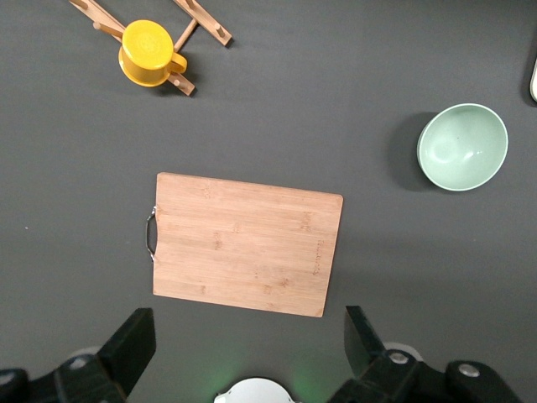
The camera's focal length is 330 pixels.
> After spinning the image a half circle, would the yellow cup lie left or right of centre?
Right
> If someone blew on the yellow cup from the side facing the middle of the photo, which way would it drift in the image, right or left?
Left
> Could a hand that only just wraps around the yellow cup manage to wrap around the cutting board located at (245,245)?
No
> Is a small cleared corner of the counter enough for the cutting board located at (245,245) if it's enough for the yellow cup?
No
